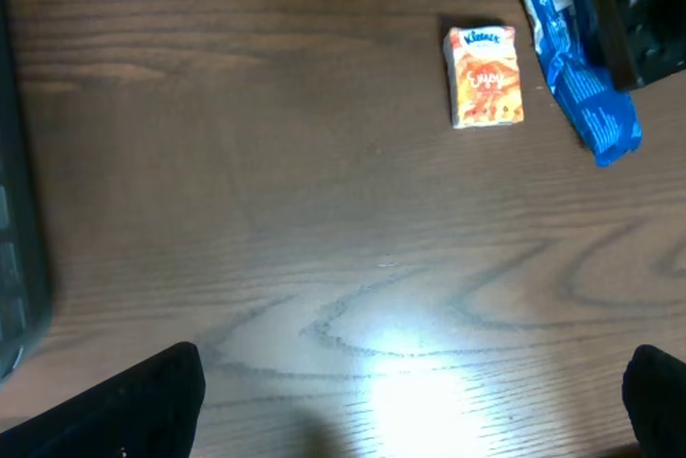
Q1. Slicing the image top to bottom at a point between the blue packet at (597,107) and the orange packet at (479,47), would the orange packet at (479,47) be in the right or left half?
A1. left

Q2. Seen from the camera, does reaching the orange packet at (479,47) from its right put the hand between the blue packet at (597,107) and the orange packet at (479,47)?
A2. yes

